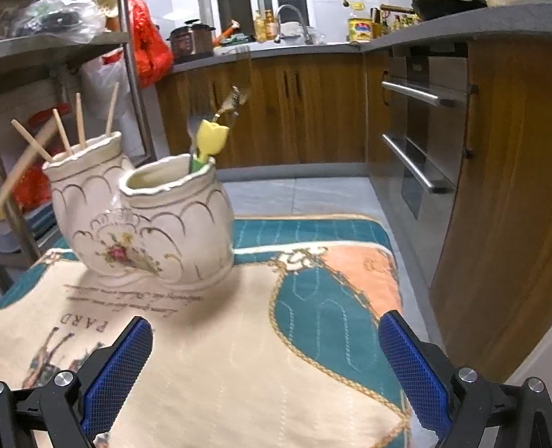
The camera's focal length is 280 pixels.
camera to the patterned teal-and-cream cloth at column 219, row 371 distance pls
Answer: Its depth is about 162 mm.
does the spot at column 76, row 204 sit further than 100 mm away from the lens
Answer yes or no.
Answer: Yes
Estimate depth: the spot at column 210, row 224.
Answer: I'd say 207 mm.
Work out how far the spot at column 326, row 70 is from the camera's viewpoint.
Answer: 1341 mm from the camera.
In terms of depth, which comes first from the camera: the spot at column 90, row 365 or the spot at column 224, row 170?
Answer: The spot at column 90, row 365.
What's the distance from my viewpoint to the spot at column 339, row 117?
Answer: Depth: 1473 mm.
